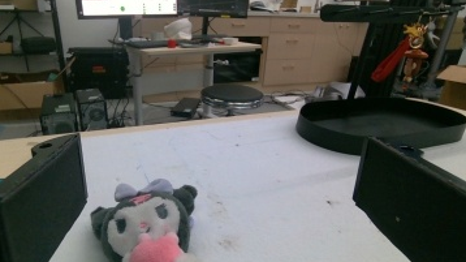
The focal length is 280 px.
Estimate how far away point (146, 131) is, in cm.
47.2
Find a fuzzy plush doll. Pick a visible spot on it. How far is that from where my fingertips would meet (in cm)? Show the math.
Where the fingertips would meet: pixel (215, 148), depth ≈ 11.4 cm
Fuzzy plush doll: pixel (142, 228), depth ≈ 18.4 cm
Ahead = object depth − fingertip depth = 18.4 − 11.4 = 7.0 cm
Right of the fingertips ≈ -4.1 cm
Down from the fingertips ≈ 5.7 cm
Straight-line distance = √(ahead² + right² + down²) = √(7.0² + (-4.1)² + 5.7²) = 9.9 cm
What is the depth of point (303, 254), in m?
0.227
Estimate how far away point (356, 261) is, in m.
0.222
